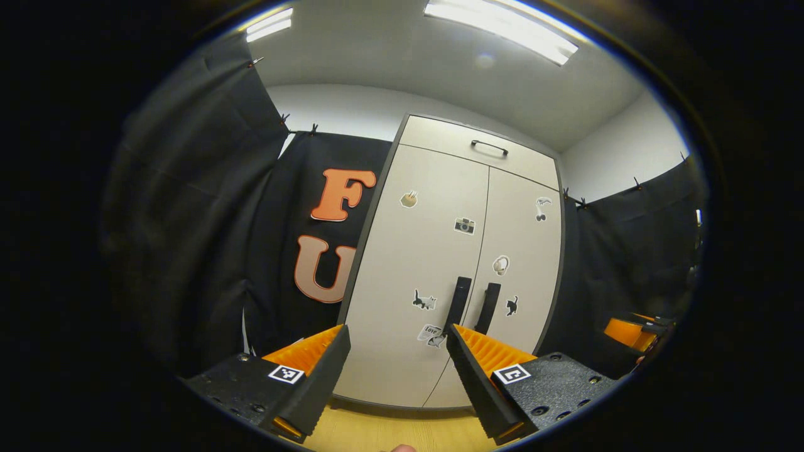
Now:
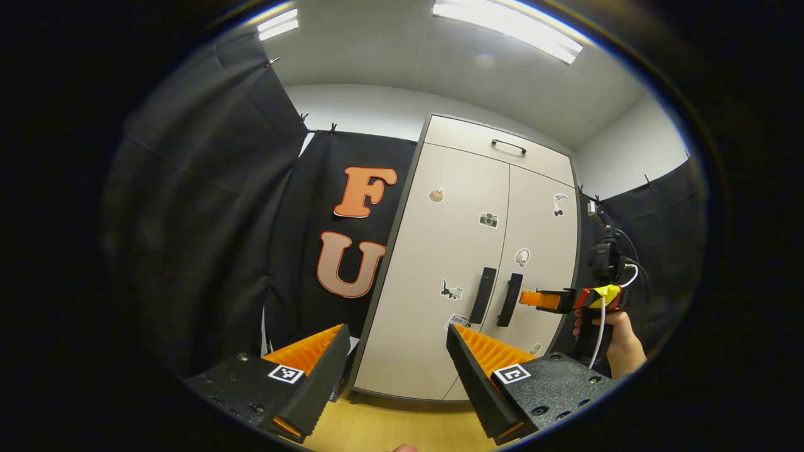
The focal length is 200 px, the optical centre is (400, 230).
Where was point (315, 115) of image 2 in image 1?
[297, 116]
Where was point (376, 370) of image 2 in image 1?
[355, 377]
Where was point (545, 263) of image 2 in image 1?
[526, 271]
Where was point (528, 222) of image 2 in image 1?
[507, 227]
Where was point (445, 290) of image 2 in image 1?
[417, 300]
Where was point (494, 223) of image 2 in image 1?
[470, 229]
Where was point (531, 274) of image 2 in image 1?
[510, 282]
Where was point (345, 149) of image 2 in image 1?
[324, 150]
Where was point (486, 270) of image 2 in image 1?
[460, 279]
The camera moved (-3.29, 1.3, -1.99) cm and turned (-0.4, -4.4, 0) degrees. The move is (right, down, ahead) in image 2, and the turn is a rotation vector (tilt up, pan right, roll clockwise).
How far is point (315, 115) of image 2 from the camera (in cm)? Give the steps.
Same point in image 1: (297, 116)
Lens distortion: too large to triangulate
Depth by eye: about 157.0 cm
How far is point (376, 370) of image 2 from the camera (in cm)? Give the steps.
Same point in image 1: (355, 377)
Lens distortion: too large to triangulate
Depth by eye: about 39.0 cm
